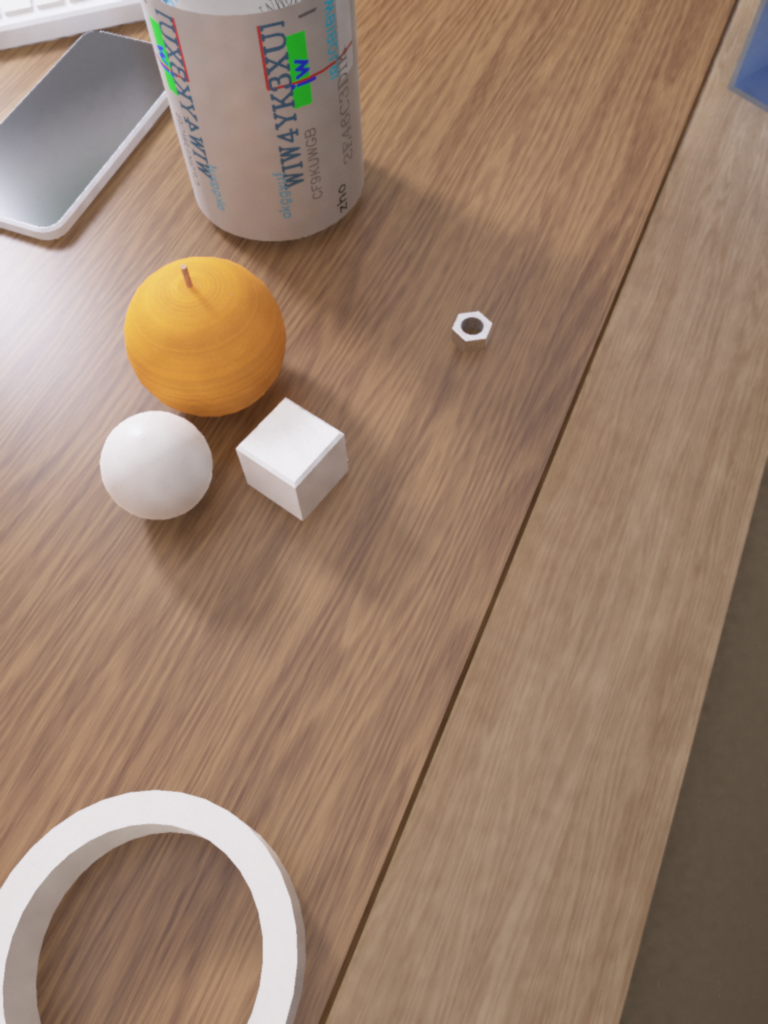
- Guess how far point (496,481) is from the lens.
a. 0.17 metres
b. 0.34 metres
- b. 0.34 metres
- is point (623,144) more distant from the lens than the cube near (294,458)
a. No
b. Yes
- b. Yes
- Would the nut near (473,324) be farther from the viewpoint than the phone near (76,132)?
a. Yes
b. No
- b. No
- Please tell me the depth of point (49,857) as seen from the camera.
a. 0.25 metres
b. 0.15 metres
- a. 0.25 metres
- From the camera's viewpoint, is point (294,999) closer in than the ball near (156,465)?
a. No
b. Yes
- b. Yes
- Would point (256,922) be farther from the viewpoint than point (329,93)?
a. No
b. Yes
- a. No
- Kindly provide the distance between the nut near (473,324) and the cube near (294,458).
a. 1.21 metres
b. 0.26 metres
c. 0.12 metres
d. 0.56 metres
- c. 0.12 metres
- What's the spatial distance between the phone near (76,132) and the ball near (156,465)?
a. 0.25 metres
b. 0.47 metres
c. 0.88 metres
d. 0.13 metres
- a. 0.25 metres
